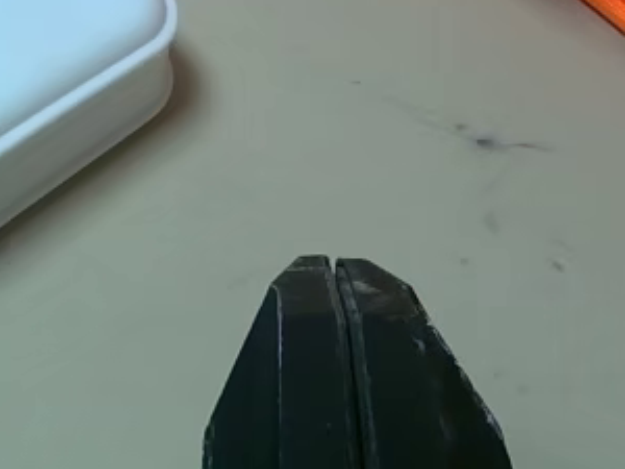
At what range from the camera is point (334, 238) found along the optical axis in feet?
0.580

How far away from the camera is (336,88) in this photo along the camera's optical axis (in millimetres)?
200

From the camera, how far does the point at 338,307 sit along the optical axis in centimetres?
10.2

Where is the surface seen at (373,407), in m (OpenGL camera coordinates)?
(0.007, -0.019, -0.088)

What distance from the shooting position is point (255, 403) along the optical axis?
91 mm

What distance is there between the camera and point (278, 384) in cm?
9.2

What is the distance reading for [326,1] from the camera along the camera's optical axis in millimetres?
215

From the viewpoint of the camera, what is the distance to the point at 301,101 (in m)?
0.195

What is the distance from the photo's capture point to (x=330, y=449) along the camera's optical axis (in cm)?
8.4

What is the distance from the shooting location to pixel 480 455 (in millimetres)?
86
